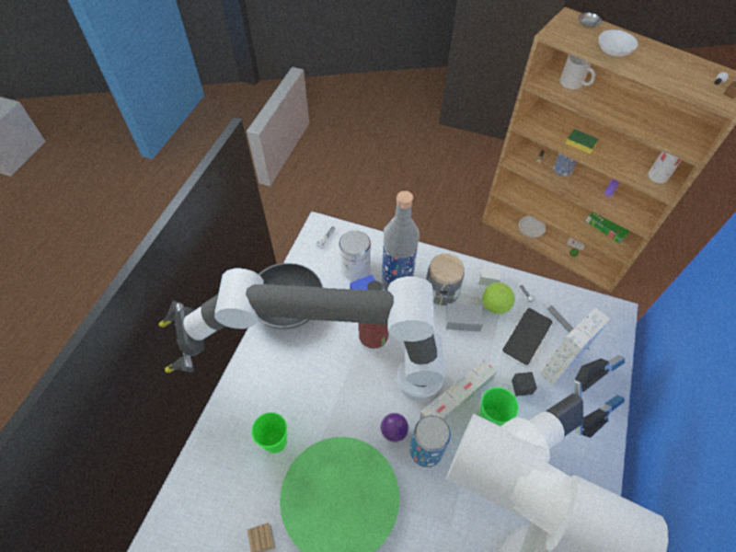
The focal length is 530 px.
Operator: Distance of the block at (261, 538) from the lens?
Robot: About 36.7 inches
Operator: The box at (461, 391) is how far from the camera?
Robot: About 42.4 inches
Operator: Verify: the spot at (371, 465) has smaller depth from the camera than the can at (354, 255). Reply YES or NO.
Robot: YES
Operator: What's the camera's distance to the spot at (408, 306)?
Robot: About 33.1 inches
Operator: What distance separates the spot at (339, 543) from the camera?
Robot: About 37.6 inches
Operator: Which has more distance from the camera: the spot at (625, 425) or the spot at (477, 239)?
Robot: The spot at (477, 239)
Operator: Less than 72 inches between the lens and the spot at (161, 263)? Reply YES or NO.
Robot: YES
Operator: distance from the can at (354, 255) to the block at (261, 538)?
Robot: About 23.2 inches
